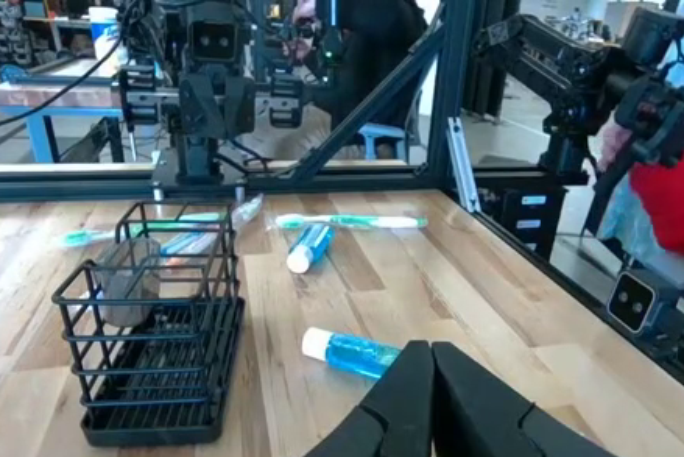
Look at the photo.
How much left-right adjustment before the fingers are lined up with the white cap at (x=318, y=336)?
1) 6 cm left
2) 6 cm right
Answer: 1
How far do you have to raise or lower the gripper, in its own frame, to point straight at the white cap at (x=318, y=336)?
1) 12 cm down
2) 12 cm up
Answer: 1
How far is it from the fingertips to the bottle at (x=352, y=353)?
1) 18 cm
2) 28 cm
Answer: 2
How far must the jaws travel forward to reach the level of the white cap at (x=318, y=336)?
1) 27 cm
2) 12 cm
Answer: 1
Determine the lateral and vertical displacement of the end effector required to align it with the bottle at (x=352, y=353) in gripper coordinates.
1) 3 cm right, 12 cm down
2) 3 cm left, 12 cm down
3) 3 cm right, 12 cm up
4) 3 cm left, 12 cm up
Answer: 2
